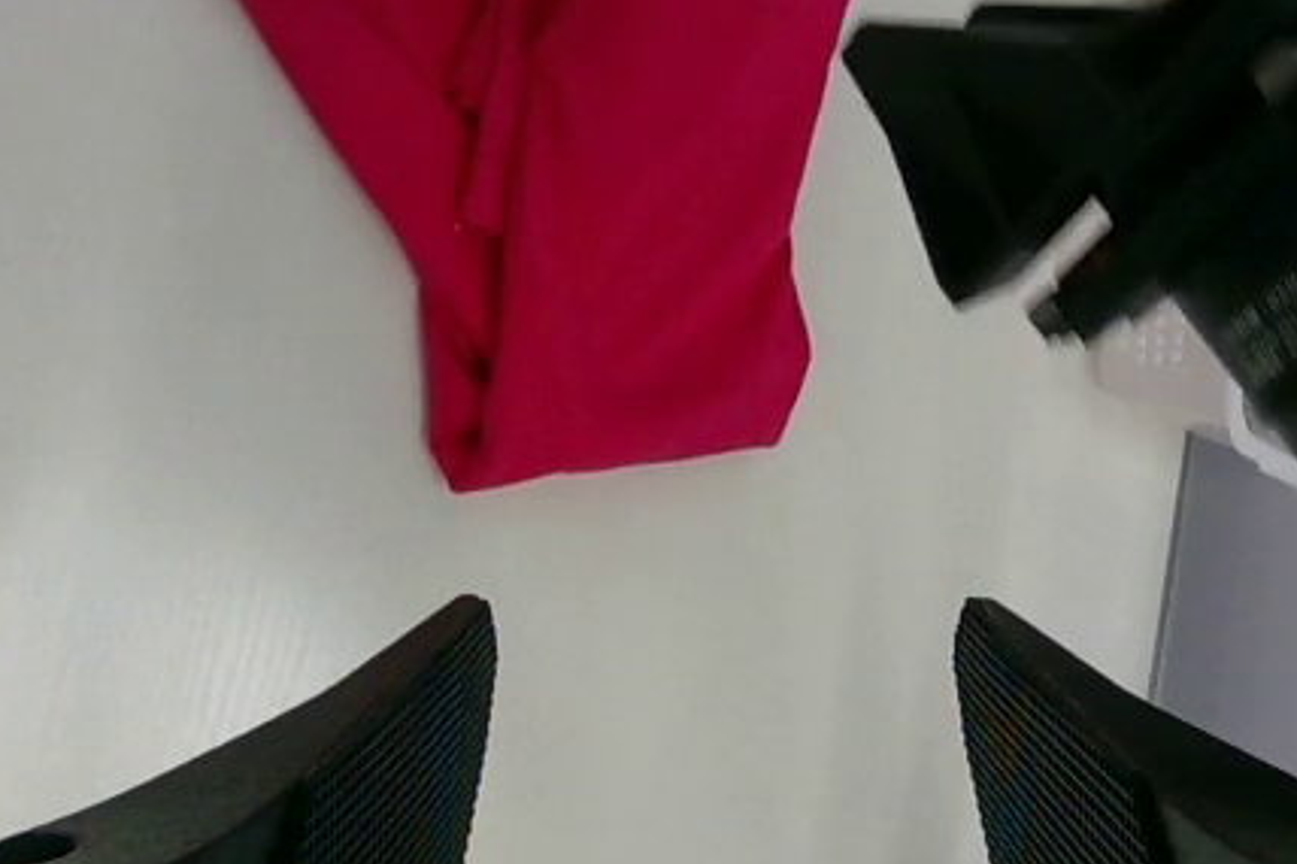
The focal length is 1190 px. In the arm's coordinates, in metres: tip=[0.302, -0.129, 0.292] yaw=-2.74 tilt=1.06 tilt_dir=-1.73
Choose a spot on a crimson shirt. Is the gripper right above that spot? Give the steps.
Crimson shirt: at (598, 150)
Going straight down, the gripper lands at: (78, 519)
Offset right in the image ≈ 0.168 m
Offset up in the image ≈ 0.130 m
Image right, in the arm's axes = (cos(yaw), sin(yaw)) = (cos(-2.74), sin(-2.74)) = (-0.920, -0.391)
Image up, in the arm's axes = (-sin(yaw), cos(yaw)) = (0.391, -0.920)
Move = offset right · image right + offset up · image up = 0.168 · (-0.920, -0.391) + 0.130 · (0.391, -0.920) = (-0.104, -0.185) m
Target = tip + move = (0.302, -0.129) + (-0.104, -0.185) = (0.198, -0.314) m
Length of the move = √((-0.104)² + (-0.185)²) = 0.212 m
Lined up (within 0.02 m)? 0.212 ≥ 0.02, so no
